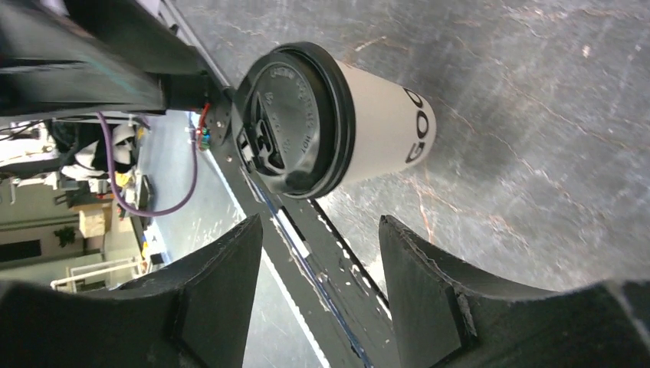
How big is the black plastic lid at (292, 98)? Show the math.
True size ≈ 8.1 cm
Endpoints: (292, 45), (292, 196)
Apparent size = 196 - 45 = 151 px
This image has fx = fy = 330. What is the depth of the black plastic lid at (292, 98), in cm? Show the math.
Distance = focal length · true size / apparent size = 330 · 8.1 / 151 = 17.7 cm
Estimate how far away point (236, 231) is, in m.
0.121
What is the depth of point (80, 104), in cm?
17.0
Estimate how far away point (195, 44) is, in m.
0.559
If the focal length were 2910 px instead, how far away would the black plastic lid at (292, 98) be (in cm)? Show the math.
Distance = focal length · true size / apparent size = 2910 · 8.1 / 151 = 156.1 cm
